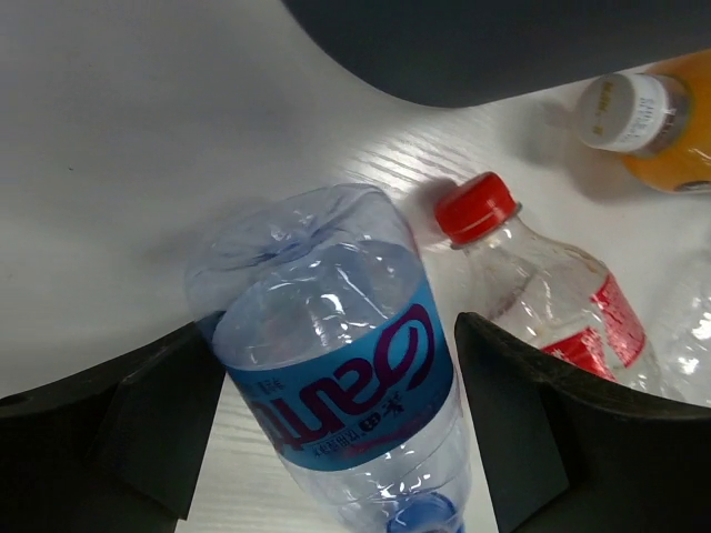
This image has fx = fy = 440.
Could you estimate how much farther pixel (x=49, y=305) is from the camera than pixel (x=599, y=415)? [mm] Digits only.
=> 74
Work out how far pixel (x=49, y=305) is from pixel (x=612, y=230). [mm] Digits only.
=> 253
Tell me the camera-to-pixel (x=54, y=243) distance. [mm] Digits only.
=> 135
